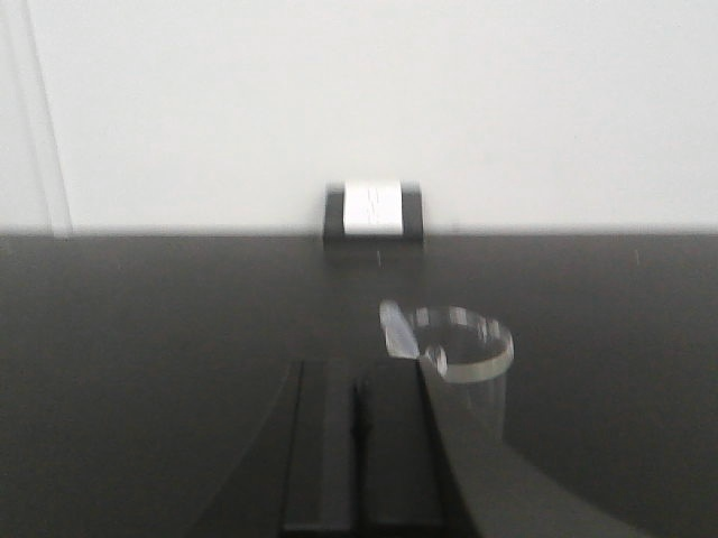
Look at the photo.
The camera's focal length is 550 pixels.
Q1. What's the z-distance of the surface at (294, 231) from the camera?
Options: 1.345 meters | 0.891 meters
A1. 0.891 meters

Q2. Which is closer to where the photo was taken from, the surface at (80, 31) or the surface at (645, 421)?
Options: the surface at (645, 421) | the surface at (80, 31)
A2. the surface at (645, 421)

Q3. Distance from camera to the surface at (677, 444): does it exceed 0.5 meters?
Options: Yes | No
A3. No

